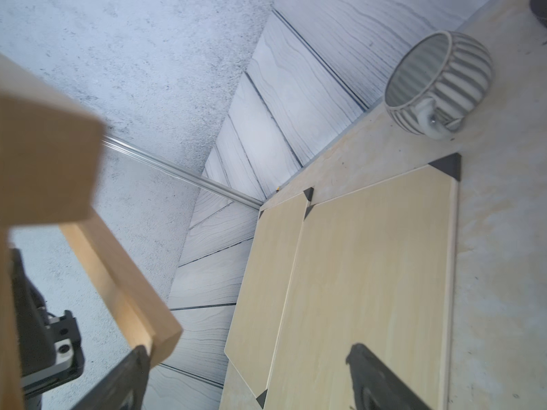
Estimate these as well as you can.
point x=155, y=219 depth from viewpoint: 73.7cm
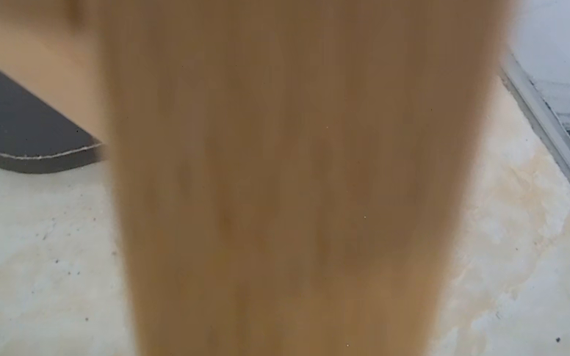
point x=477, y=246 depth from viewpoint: 31.4cm
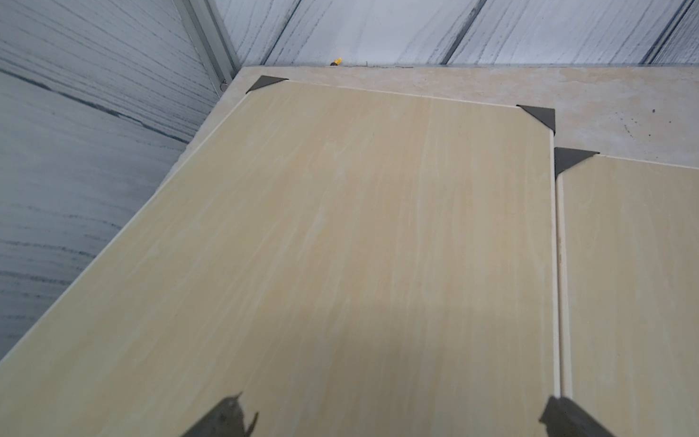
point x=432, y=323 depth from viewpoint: 17.1cm
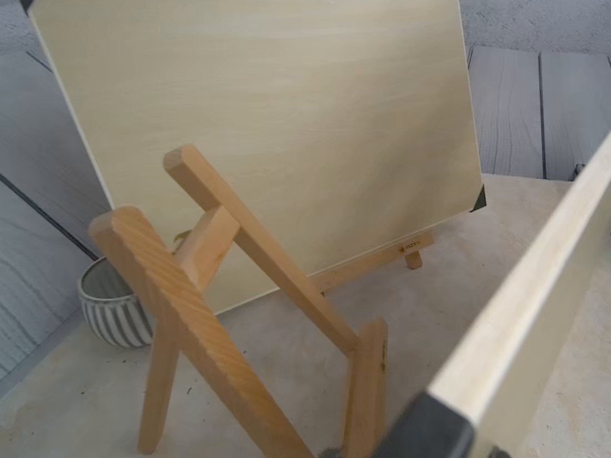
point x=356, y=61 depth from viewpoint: 41.4cm
